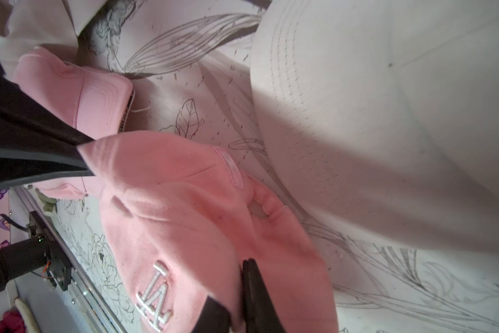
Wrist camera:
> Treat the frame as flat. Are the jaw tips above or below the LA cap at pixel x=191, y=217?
below
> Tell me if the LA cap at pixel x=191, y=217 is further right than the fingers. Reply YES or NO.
NO
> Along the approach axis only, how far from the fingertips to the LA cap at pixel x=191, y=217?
0.2 inches
